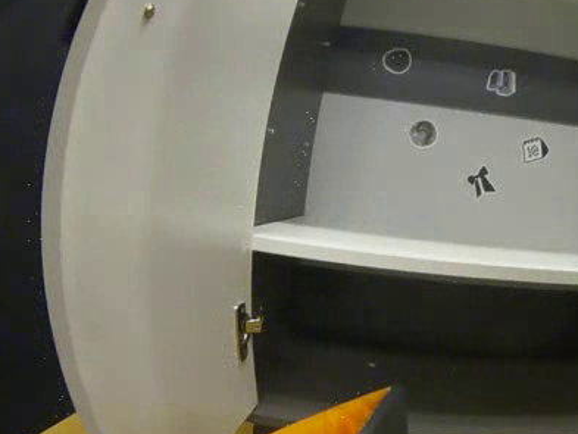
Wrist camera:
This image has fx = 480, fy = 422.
Question: Could you work out the distance between point (522,146) and point (472,9)? In m, please. Roughly is fine.
Answer: 0.24

Question: Could you work out the distance between point (138,184) and point (459,194)? In m, please. Roughly is fine.
Answer: 0.49

Question: Could you work out the distance between point (230,37) and point (424,237)? In m, please. Roughly is fine.
Answer: 0.44

